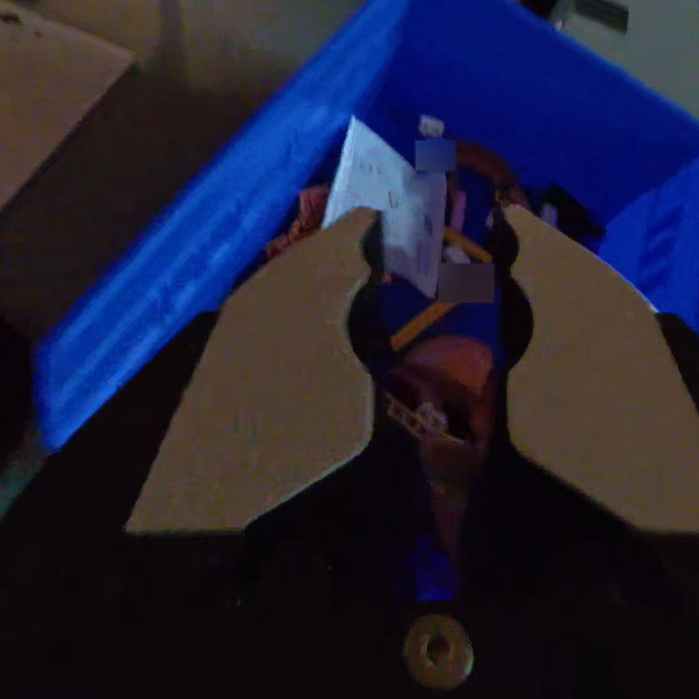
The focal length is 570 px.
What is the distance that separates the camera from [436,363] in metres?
0.290

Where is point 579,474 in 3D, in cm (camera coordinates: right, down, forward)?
(2.8, 1.4, 6.8)

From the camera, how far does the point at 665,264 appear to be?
0.916 ft

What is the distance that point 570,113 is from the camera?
315 millimetres

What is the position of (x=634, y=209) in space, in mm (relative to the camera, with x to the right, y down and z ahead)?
(188, -91, 340)

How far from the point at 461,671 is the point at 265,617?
0.059 feet

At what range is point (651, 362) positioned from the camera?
0.079m

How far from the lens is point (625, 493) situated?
0.215 feet

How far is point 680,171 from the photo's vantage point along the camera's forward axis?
0.310 m

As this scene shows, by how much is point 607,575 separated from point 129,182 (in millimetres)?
329

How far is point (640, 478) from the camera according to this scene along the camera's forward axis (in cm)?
6.7

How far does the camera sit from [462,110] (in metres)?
0.348

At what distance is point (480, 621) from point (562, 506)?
19 mm

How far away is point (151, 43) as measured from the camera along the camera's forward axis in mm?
370

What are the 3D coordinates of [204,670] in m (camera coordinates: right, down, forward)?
(-0.011, 0.026, 0.056)
